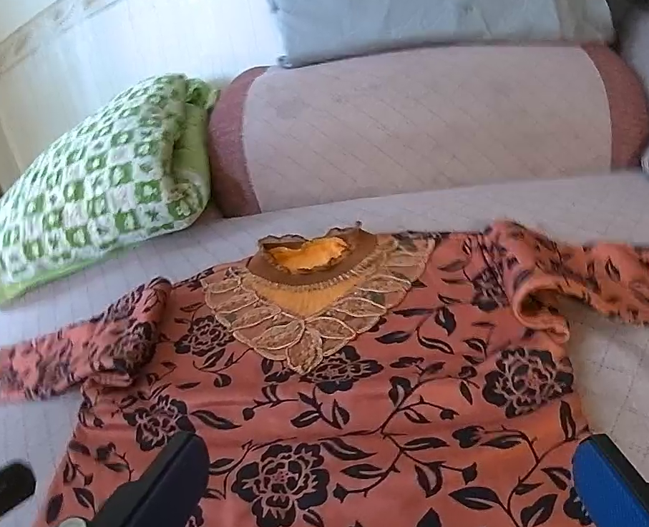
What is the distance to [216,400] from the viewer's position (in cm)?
36.0

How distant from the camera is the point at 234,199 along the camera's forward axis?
773 millimetres

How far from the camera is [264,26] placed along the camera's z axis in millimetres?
874

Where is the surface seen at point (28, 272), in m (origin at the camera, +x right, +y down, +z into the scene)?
(-0.538, 0.003, 0.664)

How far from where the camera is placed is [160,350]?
0.45 meters

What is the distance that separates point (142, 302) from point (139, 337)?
0.07 m

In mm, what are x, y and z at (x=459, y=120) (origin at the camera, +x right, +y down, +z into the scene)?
(211, -234, 661)

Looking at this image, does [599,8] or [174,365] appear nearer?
[174,365]

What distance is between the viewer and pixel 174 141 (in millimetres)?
721

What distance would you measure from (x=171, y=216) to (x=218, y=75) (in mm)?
447

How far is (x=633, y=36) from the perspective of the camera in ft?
2.11

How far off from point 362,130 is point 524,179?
27.5cm

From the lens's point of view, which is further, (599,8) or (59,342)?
(599,8)

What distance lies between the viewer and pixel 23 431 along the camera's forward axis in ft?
1.27

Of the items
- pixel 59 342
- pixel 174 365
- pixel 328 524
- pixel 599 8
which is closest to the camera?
pixel 328 524

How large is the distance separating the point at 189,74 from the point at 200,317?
2.343 feet

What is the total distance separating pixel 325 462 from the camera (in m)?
0.28

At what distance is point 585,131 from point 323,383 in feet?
1.97

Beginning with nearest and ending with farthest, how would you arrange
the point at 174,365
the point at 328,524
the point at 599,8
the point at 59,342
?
the point at 328,524 < the point at 174,365 < the point at 59,342 < the point at 599,8

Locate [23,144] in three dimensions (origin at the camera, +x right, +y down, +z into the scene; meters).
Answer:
(-0.930, -0.376, 1.080)

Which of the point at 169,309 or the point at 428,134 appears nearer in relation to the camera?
the point at 169,309

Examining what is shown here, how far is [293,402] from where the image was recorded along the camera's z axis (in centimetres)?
34.0

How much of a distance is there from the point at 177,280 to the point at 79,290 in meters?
0.21
